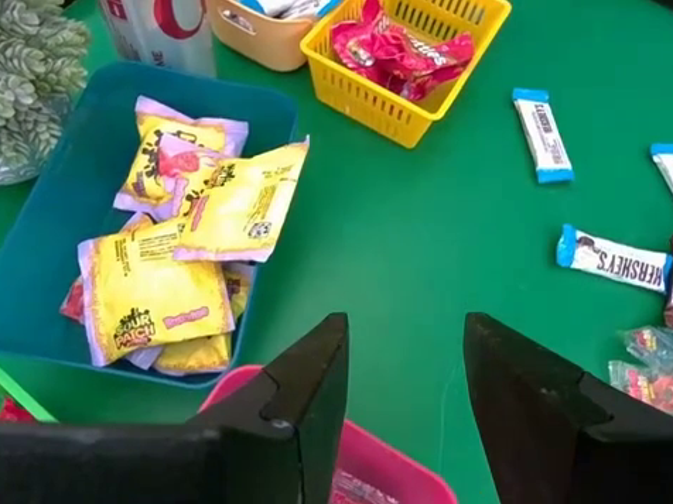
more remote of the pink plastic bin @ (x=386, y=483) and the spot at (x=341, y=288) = the spot at (x=341, y=288)
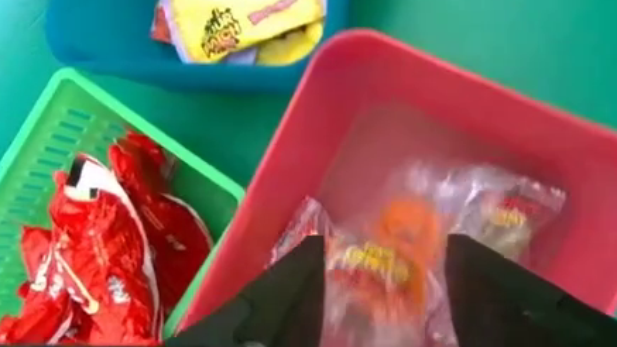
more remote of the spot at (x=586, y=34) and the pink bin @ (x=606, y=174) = the spot at (x=586, y=34)
